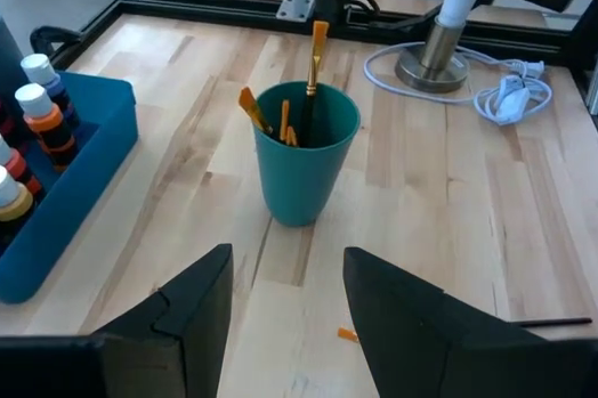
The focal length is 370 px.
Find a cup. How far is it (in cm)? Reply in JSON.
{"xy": [299, 170], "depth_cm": 29.0}
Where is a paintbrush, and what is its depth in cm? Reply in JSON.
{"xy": [318, 26], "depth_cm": 28.8}
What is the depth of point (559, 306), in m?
0.317
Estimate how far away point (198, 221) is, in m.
0.377
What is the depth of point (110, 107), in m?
0.435
